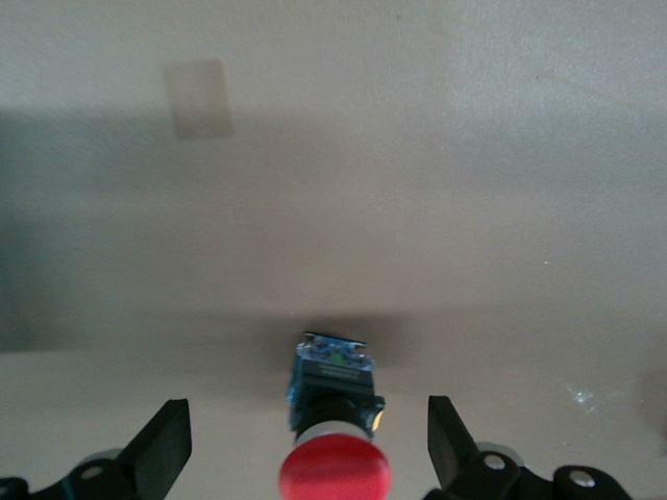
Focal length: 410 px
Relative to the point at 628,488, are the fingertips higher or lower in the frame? higher
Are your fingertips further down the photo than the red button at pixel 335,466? no
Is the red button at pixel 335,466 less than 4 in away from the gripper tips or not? yes
